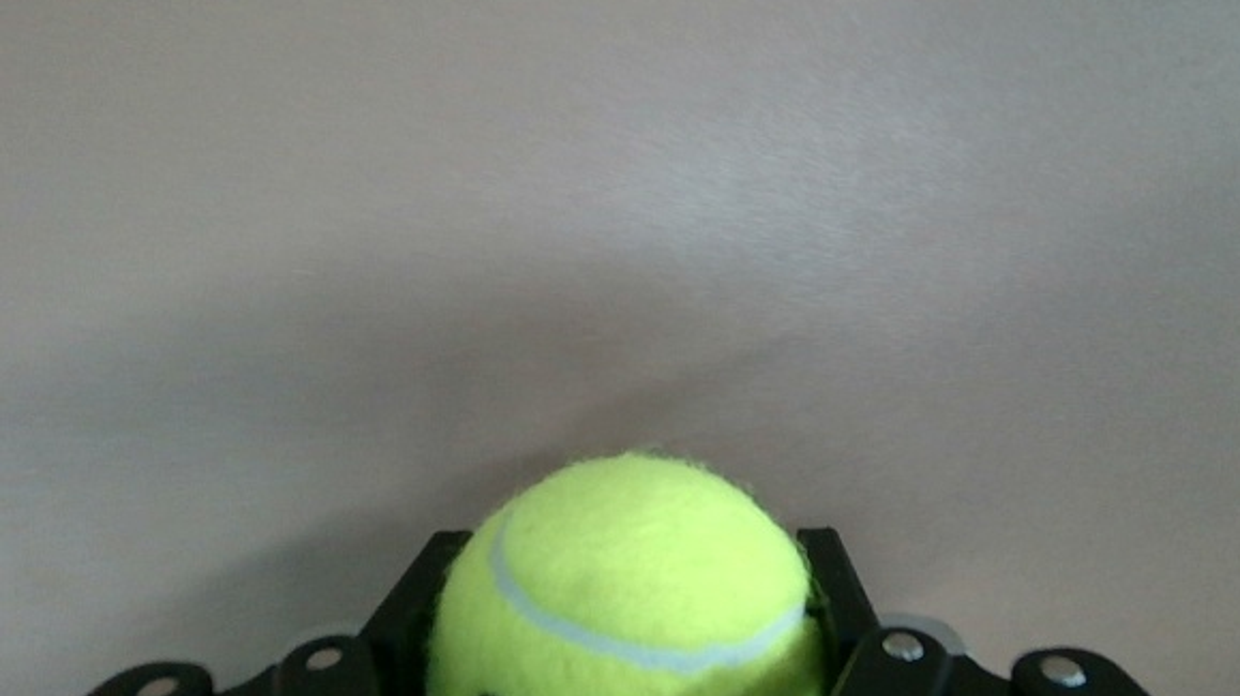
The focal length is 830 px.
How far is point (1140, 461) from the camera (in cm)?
20.7
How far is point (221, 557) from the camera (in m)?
0.187
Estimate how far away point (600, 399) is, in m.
0.196
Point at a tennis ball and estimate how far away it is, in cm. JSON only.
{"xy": [622, 624], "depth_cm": 11.4}
